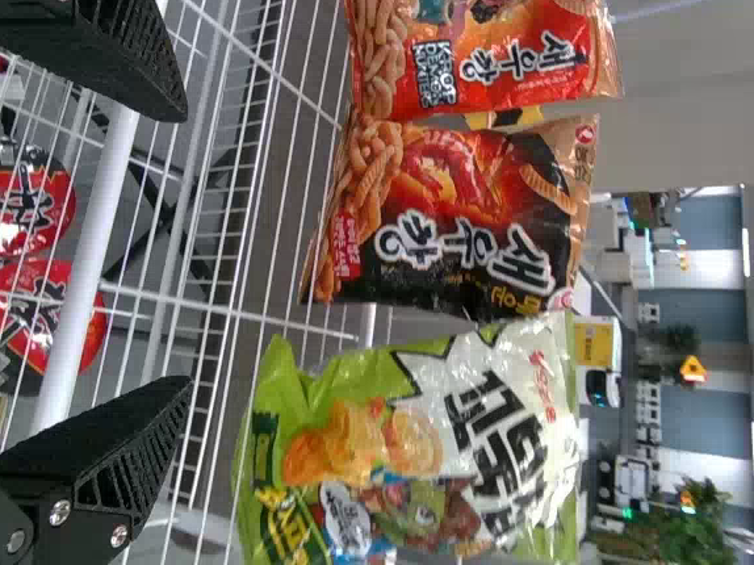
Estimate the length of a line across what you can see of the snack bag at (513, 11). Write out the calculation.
Actual size ≈ 19.6 cm
Opposite edges: (351, 29), (603, 2)
Size in the image = √((603 - 351)² + (29 - 2)²) = 253 px
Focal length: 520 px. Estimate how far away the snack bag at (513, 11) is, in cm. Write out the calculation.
Depth = focal length · actual size / size in the image = 520 · 19.6 / 253 = 40.3 cm
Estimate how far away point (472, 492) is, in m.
0.313
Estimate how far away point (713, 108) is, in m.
1.465
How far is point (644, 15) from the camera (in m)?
1.440
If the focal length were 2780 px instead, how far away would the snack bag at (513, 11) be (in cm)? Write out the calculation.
Depth = focal length · actual size / size in the image = 2780 · 19.6 / 253 = 215.4 cm
